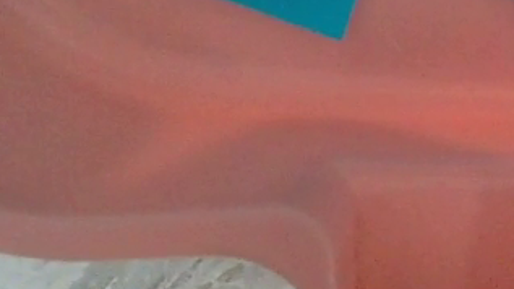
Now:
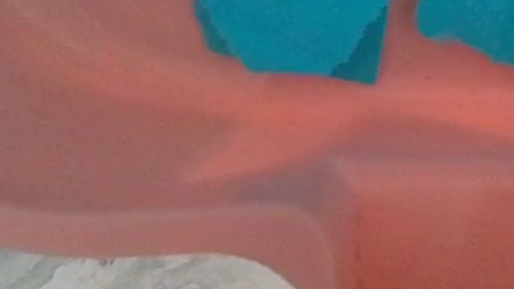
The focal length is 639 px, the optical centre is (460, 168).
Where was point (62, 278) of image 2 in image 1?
out of view
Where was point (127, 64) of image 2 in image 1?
out of view
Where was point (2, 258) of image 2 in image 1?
out of view
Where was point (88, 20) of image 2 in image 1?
out of view
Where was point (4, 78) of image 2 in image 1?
out of view
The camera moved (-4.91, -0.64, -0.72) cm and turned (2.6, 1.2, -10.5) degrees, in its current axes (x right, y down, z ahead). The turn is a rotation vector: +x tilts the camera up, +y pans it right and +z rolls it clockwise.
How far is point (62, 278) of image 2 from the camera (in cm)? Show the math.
In image 1: out of view, so can't triangulate
Depth ≈ 10.8 cm
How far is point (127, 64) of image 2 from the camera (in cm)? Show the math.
In image 1: out of view, so can't triangulate
Depth ≈ 7.6 cm
